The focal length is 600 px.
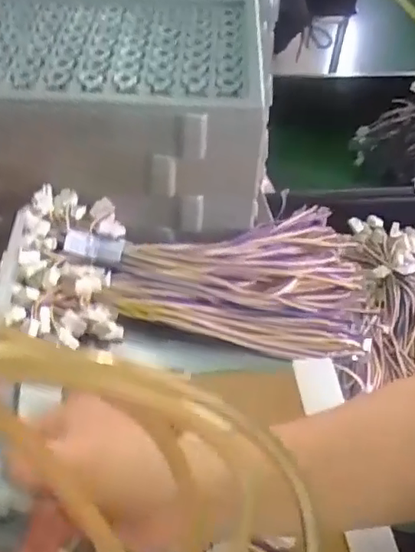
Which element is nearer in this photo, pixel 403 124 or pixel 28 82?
pixel 28 82

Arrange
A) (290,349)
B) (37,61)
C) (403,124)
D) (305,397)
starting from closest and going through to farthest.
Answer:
(305,397) < (290,349) < (37,61) < (403,124)

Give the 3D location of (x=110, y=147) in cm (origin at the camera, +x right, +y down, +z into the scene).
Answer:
(-9.9, -13.0, 61.0)

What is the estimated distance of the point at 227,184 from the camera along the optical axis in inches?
26.06

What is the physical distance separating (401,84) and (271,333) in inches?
41.81

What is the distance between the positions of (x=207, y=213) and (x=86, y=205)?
136 millimetres

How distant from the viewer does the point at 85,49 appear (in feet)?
2.254

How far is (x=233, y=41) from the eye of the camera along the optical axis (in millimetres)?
709

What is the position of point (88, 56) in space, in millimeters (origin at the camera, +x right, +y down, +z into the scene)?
(-133, -244, 668)

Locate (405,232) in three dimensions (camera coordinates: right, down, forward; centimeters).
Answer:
(31.3, -7.0, 96.8)

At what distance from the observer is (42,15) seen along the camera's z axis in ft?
2.453

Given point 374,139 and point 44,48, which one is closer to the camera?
point 44,48

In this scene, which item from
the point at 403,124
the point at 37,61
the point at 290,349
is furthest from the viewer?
the point at 403,124

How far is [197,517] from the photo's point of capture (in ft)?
0.917

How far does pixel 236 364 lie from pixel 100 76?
0.337 meters

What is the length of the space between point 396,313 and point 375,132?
0.605m

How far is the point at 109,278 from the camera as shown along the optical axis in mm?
597

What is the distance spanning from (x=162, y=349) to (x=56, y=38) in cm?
38.7

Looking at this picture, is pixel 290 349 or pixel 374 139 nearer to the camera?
pixel 290 349

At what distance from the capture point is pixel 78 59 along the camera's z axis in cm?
66.0

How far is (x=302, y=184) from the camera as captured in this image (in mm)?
1301

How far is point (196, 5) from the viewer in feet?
2.512

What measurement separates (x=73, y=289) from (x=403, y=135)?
0.963 meters
